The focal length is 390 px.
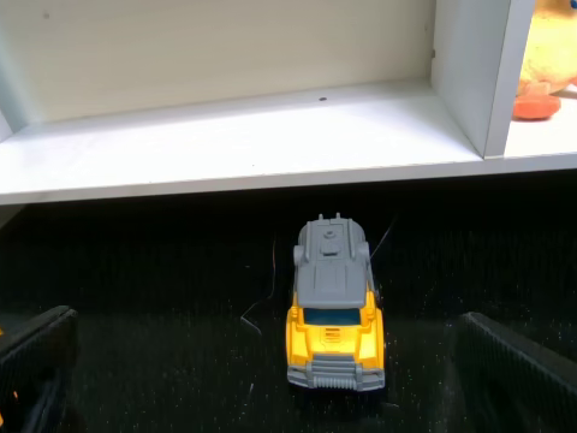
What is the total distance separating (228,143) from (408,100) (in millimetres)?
176

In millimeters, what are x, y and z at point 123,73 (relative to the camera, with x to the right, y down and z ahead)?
(-202, -175, 455)

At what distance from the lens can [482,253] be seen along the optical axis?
0.339 m

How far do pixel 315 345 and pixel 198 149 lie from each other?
213 millimetres

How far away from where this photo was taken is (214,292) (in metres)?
0.331

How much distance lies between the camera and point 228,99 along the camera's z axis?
46.5 cm

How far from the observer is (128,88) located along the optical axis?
465 mm

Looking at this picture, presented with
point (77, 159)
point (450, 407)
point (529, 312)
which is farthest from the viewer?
point (77, 159)

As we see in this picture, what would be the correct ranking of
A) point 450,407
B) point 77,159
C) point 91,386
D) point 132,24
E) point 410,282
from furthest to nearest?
1. point 132,24
2. point 77,159
3. point 410,282
4. point 91,386
5. point 450,407

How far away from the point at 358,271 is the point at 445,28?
250 mm

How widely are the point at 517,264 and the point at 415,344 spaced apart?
116 millimetres

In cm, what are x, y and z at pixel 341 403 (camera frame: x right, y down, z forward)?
(3.2, 11.4, 24.3)

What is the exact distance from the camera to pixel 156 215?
1.448ft

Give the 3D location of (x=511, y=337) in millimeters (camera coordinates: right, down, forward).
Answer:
(45, 25, 85)

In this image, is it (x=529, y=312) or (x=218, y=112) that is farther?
(x=218, y=112)

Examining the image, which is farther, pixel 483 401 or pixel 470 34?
pixel 470 34

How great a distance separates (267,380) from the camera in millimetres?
259

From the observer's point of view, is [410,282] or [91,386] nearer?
[91,386]

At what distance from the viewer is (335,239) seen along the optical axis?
0.260 metres

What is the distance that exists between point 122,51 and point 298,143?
0.865 feet

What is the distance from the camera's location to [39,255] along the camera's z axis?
0.405m

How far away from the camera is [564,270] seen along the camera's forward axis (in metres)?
0.315

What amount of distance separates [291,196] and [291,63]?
149 mm
